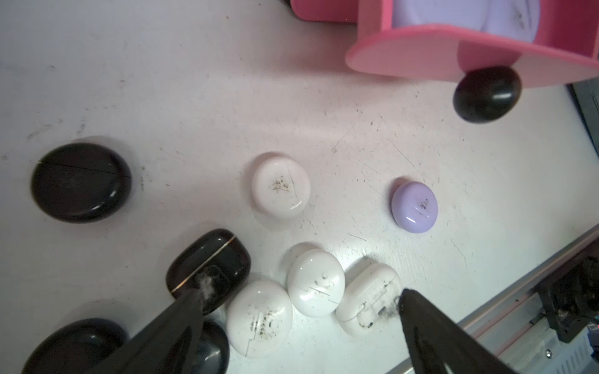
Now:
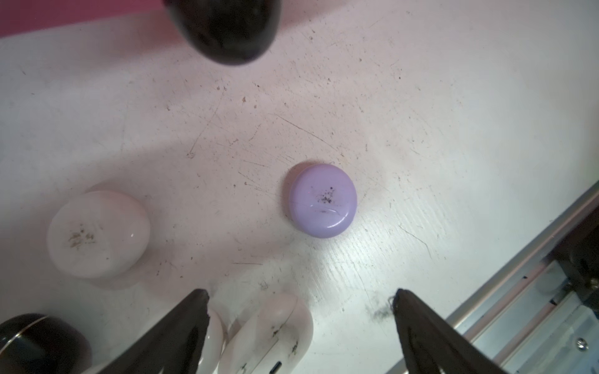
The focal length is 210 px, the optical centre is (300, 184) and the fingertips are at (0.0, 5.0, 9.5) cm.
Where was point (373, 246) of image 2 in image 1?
[434, 248]
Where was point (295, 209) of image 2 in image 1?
[402, 207]
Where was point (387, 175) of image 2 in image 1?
[448, 203]
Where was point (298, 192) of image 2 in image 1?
[405, 196]
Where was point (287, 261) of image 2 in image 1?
[382, 243]
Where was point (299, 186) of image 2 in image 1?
[406, 192]
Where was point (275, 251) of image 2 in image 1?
[375, 234]
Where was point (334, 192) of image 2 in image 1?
[428, 203]
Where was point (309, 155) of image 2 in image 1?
[405, 174]
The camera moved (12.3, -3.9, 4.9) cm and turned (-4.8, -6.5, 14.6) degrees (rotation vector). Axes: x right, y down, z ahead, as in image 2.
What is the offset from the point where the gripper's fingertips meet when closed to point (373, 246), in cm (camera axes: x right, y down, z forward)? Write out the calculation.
Same point in image 1: (434, 248)
Lens distortion: small
Without the rotation = (434, 248) rotated by (4.8, 6.5, -14.6) degrees = (478, 193)
Shift in x = 478 - 373 = 105 px
Pixels from centre = 478 - 300 = 178 px
Depth = (focal length * move right - pixels from centre * move ahead) / shift = (210 * 12.3 - 178 * 4.9) / 105 = (2583 - 872.2) / 105 = 1710.8 / 105 = 16.3 cm
Right of the camera ~ 5.7 cm
Down from the camera ~ 4.5 cm
From the fingertips = (right, down, depth) - fingertips = (5.7, 4.5, 16.3) - (0.0, 5.0, 9.5) = (5.7, -0.5, 6.8) cm
Between the fingers? no
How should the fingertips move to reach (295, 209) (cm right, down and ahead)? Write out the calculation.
Same point in image 1: (402, 207)
Lens distortion: small
Without the rotation = (402, 207) rotated by (4.8, 6.5, -14.6) degrees = (433, 159)
Shift in x = 433 - 295 = 138 px
Pixels from centre = 433 - 300 = 133 px
Depth = (focal length * move right - pixels from centre * move ahead) / shift = (210 * 12.3 - 133 * 4.9) / 138 = (2583 - 651.7) / 138 = 1931.3 / 138 = 14.0 cm
Right of the camera = (x - centre x) * depth / focal length = (295 - 300) * 14.0 / 210 = -0.3 cm
Down from the camera = (y - centre y) * depth / focal length = (209 - 184) * 14.0 / 210 = 1.7 cm
From the fingertips = (right, down, depth) - fingertips = (-0.3, 1.7, 14.0) - (0.0, 5.0, 9.5) = (-0.3, -3.3, 4.5) cm
Between the fingers? no
